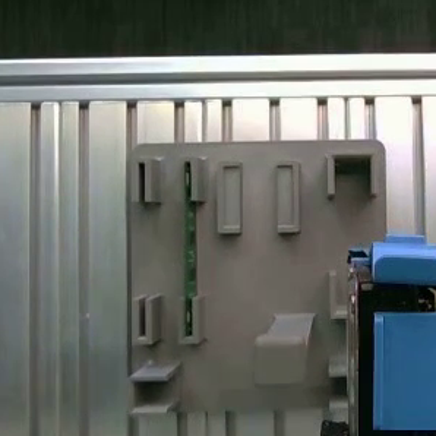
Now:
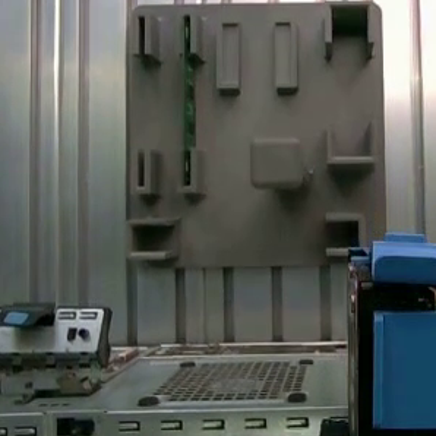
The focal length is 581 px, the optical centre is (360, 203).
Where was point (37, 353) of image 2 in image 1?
out of view
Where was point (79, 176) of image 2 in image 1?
[80, 316]
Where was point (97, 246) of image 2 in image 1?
[98, 388]
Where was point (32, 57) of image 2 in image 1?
[31, 196]
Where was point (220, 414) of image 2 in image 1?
out of view
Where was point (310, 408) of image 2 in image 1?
out of view
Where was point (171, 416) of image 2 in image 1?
out of view
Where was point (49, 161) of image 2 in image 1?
[49, 302]
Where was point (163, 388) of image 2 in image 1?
out of view
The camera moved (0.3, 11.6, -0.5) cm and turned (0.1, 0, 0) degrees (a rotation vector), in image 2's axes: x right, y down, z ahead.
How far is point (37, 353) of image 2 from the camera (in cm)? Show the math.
Same point in image 1: out of view, so can't triangulate
Estimated depth ~ 33.7 cm
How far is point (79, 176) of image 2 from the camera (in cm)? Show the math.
Same point in image 1: (80, 316)
Lens distortion: small
With the camera's turn undone = (80, 316) rotated by (-0.1, 0, 0) degrees = (80, 317)
Shift in y = 317 - 176 = 141 px
Pixels from centre = 317 - 203 = 114 px
Depth = (focal length * move down - pixels from centre * move ahead) / shift = (581 * 11.6 - 114 * (-0.5)) / 141 = (6739.6 - (-57)) / 141 = 6796.6 / 141 = 48.2 cm
